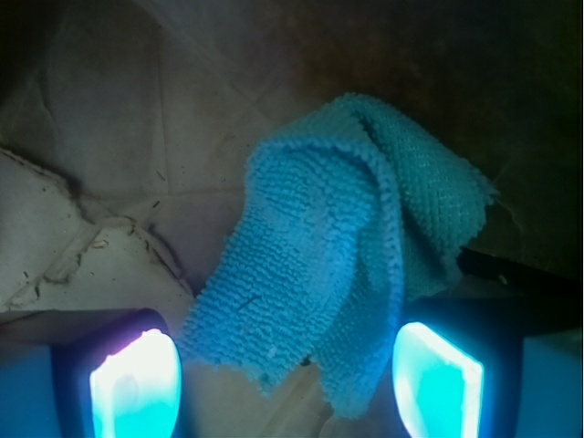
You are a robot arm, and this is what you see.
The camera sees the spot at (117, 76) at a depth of 3 inches.
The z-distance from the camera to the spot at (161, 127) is 4 inches.
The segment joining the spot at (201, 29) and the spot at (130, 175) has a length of 2 inches.
